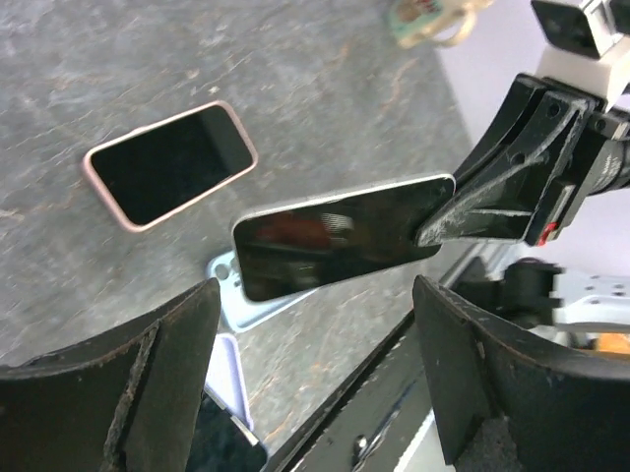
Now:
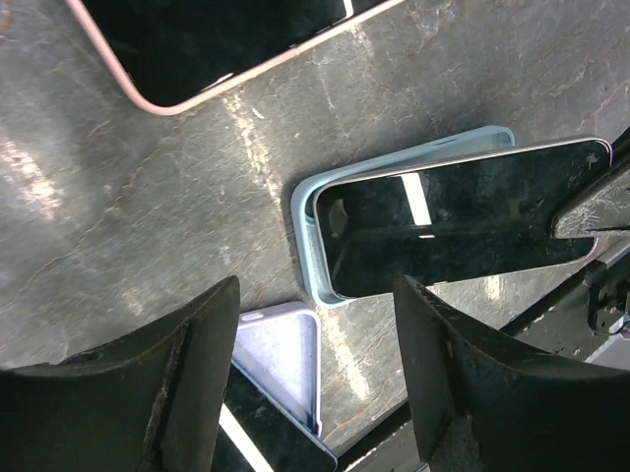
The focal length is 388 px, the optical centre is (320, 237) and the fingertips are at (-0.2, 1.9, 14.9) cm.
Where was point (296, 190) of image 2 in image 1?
[210, 262]
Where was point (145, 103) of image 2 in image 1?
[130, 225]
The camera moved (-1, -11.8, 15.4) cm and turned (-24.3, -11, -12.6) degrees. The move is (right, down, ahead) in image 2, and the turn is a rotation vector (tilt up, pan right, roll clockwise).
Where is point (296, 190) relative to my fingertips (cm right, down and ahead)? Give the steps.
Same point in image 1: (210, 262)
Lens distortion: small
With the camera's turn undone = (210, 262) rotated by (24.3, 11, 12.6) degrees = (298, 76)
Parallax in y = 76 - 190 = -114 px
Pixels from centre = 76 - 237 = -161 px
Depth = (focal length * move down - pixels from centre * move ahead) / parallax = (388 * (-11.8) - (-161) * 15.4) / (-114) = (-4578.4 - (-2479.4)) / (-114) = -2099 / (-114) = 18.4 cm
Right of the camera = (x - centre x) * depth / focal length = (296 - 320) * 18.4 / 388 = -1.1 cm
Down from the camera = (y - centre y) * depth / focal length = (190 - 237) * 18.4 / 388 = -2.2 cm
Offset = (right, down, depth) - fingertips = (-1.1, -2.2, 18.4) - (-0.2, 1.9, 14.9) = (-0.9, -4.1, 3.5) cm
Would the fingertips close on that exact spot? no
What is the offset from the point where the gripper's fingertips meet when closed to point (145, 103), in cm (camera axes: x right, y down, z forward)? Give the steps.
Same point in image 1: (130, 225)
Lens distortion: small
With the camera's turn undone = (130, 225) rotated by (24.3, 11, 12.6) degrees = (224, 18)
Parallax in y = 18 - 103 = -85 px
Pixels from centre = 18 - 237 = -219 px
Depth = (focal length * move down - pixels from centre * move ahead) / parallax = (388 * (-11.8) - (-219) * 15.4) / (-85) = (-4578.4 - (-3372.6)) / (-85) = -1205.8 / (-85) = 14.2 cm
Right of the camera = (x - centre x) * depth / focal length = (145 - 320) * 14.2 / 388 = -6.4 cm
Down from the camera = (y - centre y) * depth / focal length = (103 - 237) * 14.2 / 388 = -4.9 cm
Offset = (right, down, depth) - fingertips = (-6.4, -4.9, 14.2) - (-0.2, 1.9, 14.9) = (-6.2, -6.8, -0.7) cm
Would the fingertips close on that exact spot? no
